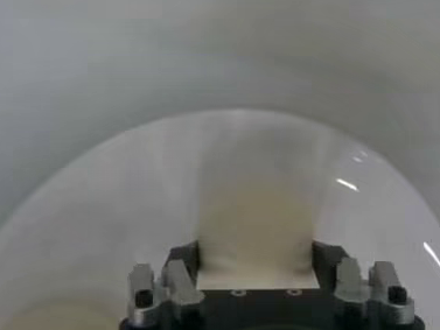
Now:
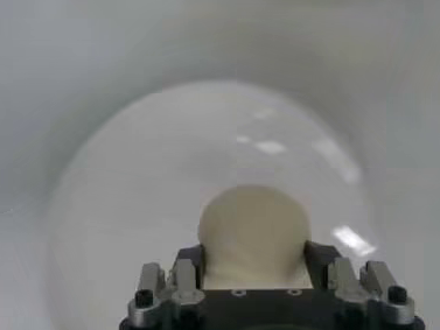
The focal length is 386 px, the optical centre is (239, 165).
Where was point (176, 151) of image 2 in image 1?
[157, 223]
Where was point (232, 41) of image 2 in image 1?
[246, 53]
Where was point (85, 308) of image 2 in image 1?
out of view
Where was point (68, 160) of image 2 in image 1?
out of view
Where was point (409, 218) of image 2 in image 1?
out of view
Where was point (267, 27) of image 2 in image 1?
[299, 32]
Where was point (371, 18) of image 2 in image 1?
out of view
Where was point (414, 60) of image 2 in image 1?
out of view
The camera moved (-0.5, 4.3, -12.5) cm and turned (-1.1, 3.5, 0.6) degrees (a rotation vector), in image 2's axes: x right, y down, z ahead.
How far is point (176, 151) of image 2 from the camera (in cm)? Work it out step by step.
Match in image 1: (157, 223)
Lens distortion: small
Without the rotation = (157, 223) rotated by (1.1, -3.5, -0.6) degrees = (133, 217)
Disparity in y = 217 − 151 = 66 px
Pixels from centre = 217 − 165 = 52 px
Depth = (focal length × move down − pixels from centre × move ahead) ÷ disparity = (386 × 4.3 − 52 × (-12.5)) ÷ 66 = (1659.8 − (-650)) ÷ 66 = 2309.8 ÷ 66 = 35.0 cm
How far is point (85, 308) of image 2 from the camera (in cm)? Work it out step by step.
Match in image 1: out of view, so can't triangulate
Estimated depth ≈ 32.8 cm
